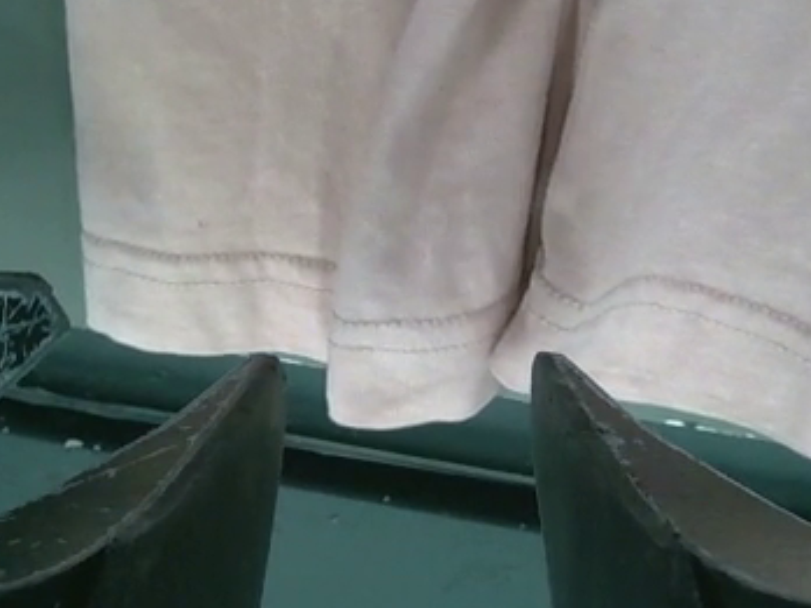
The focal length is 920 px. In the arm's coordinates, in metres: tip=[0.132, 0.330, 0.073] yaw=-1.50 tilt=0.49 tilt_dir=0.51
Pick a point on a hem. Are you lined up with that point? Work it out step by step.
Hem: pixel (418, 345)
Spot straight below the gripper: (447, 276)
Gap right in the image ≈ -0.005 m
Gap up in the image ≈ -0.015 m
Image right, in the arm's axes = (cos(yaw), sin(yaw)) = (cos(-1.50), sin(-1.50)) = (0.071, -0.997)
Image up, in the arm's axes = (-sin(yaw), cos(yaw)) = (0.997, 0.071)
Move = gap right × image right + gap up × image up = -0.005 × (0.071, -0.997) + (-0.015) × (0.997, 0.071) = (-0.015, 0.004) m
Target = tip + move = (0.132, 0.330) + (-0.015, 0.004) = (0.117, 0.334) m
Length of the move = √((-0.015)² + 0.004²) = 0.016 m
Lined up (within 0.02 m)? 0.016 < 0.02, so yes
